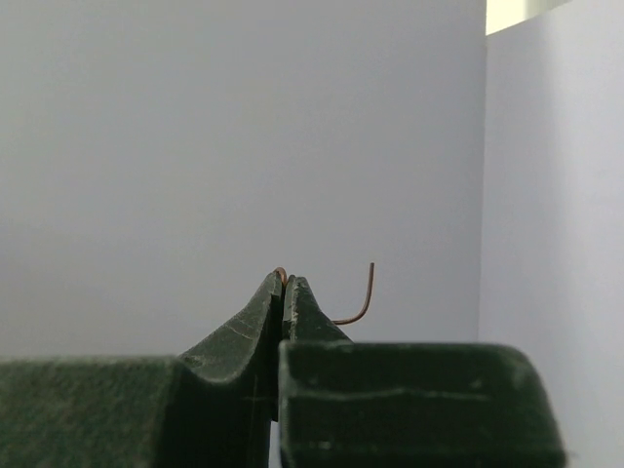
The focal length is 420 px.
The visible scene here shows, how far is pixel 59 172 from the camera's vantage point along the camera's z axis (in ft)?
2.383

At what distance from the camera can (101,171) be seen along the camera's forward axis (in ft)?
2.381

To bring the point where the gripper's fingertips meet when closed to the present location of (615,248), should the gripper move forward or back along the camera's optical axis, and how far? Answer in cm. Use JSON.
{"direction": "forward", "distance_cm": 28.7}

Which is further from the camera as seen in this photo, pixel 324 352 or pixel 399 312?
pixel 399 312

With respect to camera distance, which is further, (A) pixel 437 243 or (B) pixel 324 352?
(A) pixel 437 243

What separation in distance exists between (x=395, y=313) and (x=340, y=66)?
17.52 inches

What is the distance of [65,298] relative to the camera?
781mm

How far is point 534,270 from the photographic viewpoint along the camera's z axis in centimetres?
59.0

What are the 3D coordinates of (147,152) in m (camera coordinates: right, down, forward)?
(-0.282, -0.140, 0.719)

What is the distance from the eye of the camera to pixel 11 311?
787mm

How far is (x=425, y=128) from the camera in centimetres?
71.3

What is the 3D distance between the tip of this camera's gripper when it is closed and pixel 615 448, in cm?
46.3

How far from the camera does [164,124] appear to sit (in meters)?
0.708

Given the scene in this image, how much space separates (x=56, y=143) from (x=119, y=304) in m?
0.307

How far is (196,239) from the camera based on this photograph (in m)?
0.755

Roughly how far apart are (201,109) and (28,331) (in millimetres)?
541

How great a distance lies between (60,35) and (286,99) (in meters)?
0.380

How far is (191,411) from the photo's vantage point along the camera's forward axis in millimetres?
39

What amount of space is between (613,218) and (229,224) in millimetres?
554

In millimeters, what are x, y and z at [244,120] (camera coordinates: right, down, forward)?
(-114, -191, 708)

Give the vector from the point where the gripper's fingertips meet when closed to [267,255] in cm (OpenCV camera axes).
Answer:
(-7.2, 2.2, 61.4)

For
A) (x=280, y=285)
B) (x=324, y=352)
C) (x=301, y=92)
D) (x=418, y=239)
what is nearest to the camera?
(x=324, y=352)

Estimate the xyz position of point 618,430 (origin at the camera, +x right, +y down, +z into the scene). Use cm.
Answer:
(30.4, 19.5, 42.2)

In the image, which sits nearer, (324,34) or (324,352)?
(324,352)

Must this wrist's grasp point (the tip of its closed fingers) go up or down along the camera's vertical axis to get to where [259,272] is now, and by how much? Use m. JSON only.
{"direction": "down", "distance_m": 0.052}

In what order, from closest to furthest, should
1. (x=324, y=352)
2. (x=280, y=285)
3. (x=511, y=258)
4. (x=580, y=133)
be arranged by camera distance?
(x=324, y=352)
(x=280, y=285)
(x=580, y=133)
(x=511, y=258)

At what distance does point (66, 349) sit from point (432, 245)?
721 millimetres
